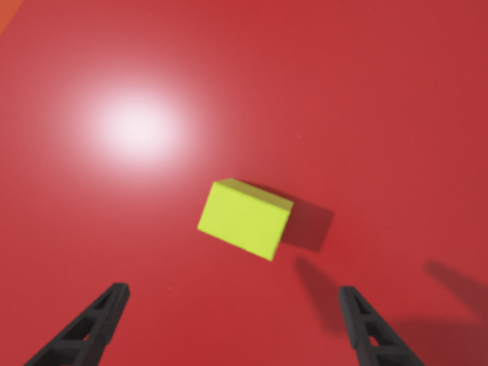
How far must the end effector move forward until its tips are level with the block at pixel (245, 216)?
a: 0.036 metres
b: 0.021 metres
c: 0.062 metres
c
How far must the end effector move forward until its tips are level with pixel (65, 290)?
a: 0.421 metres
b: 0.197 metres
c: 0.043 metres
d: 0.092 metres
d
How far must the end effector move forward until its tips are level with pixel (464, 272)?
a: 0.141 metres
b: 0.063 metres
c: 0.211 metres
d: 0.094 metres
b
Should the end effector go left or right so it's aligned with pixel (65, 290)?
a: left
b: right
a
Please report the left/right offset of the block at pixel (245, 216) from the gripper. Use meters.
0.003 metres right
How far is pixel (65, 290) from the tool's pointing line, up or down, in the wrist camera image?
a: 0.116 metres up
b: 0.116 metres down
b
